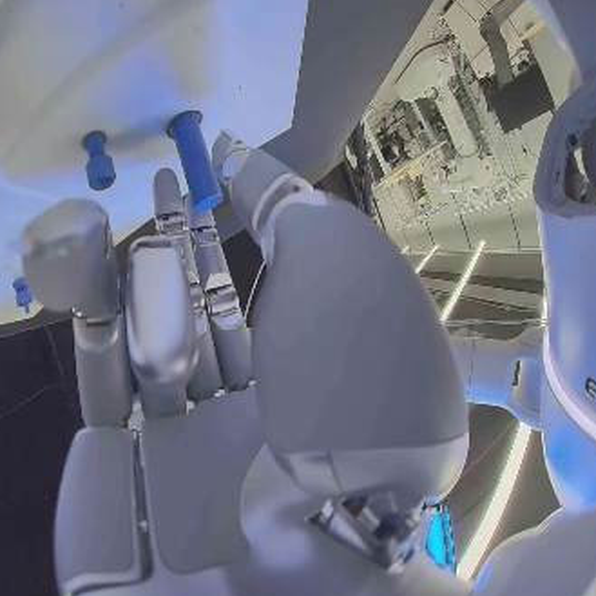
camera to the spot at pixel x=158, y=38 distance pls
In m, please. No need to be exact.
0.06
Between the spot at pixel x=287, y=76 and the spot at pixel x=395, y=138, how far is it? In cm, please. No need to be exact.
366
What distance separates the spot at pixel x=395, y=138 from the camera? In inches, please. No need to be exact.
121
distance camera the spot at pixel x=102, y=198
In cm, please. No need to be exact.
12
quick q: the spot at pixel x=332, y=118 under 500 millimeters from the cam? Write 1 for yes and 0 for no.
1
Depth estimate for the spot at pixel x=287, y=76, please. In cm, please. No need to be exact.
14
